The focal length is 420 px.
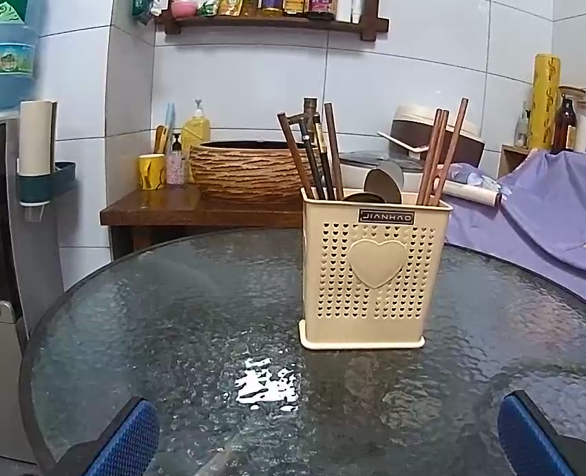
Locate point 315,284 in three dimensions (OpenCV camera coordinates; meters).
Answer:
(0.022, 0.044, 0.403)

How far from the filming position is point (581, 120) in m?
1.089

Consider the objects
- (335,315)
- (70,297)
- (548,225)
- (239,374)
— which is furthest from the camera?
(548,225)

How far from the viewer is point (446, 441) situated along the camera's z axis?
28.8 centimetres

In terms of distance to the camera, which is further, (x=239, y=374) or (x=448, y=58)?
(x=448, y=58)

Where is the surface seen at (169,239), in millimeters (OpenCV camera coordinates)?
(-332, 1, 1100)

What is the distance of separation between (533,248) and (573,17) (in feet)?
3.357

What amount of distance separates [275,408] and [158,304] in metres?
0.248

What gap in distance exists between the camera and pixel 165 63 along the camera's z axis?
4.383 ft

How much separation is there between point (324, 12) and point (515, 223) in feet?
2.796

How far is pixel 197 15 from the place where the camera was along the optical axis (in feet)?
4.008

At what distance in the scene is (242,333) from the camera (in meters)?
0.450

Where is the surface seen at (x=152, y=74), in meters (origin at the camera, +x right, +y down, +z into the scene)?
(-0.490, -0.568, 1.330)

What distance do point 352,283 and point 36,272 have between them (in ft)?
2.956

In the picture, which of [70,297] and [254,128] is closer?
[70,297]

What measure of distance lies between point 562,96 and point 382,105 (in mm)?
649

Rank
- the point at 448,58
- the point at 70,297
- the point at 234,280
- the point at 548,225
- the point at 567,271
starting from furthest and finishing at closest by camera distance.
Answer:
the point at 448,58 > the point at 548,225 > the point at 567,271 > the point at 234,280 > the point at 70,297

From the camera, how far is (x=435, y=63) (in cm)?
136.5

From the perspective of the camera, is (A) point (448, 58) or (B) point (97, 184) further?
(A) point (448, 58)

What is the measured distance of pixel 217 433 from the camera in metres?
0.298

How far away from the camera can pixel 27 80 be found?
865 millimetres

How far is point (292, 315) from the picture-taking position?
49.8 cm

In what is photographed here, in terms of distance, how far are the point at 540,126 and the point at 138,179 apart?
1.356 m
